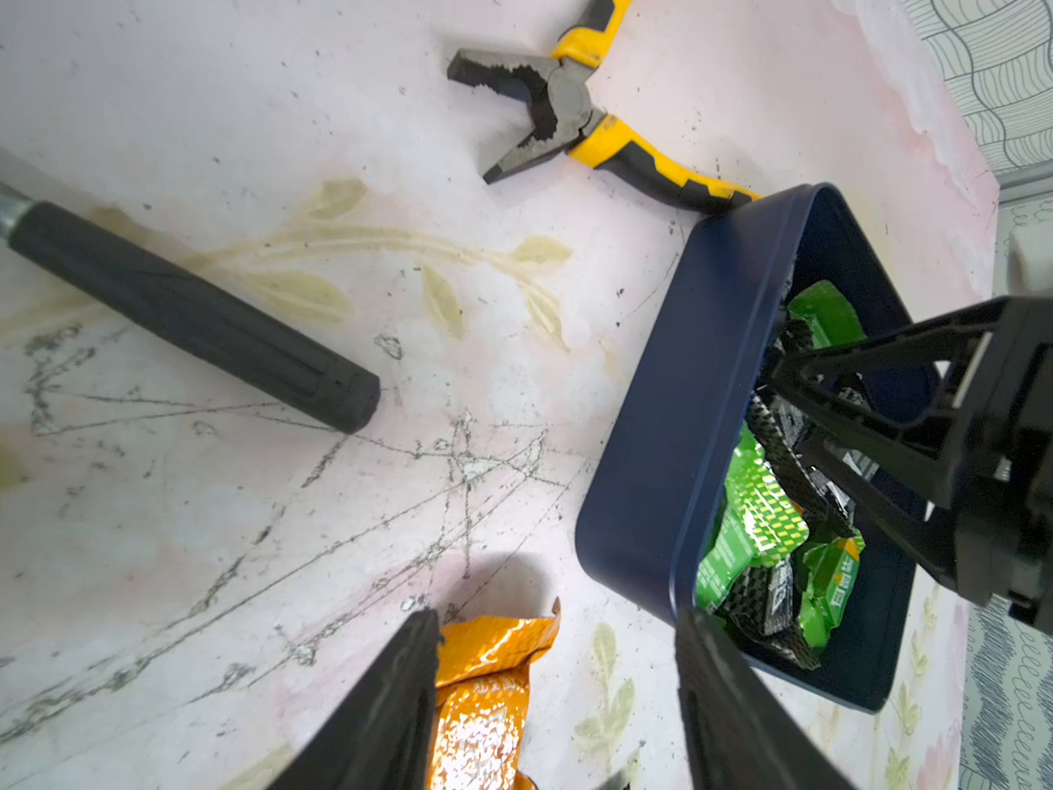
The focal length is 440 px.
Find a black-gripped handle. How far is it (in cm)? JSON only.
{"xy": [187, 309], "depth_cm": 10.7}
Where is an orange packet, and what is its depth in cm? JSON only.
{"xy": [480, 683], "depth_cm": 14.5}
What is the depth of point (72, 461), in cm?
10.5
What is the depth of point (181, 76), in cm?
11.6
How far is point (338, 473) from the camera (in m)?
0.14
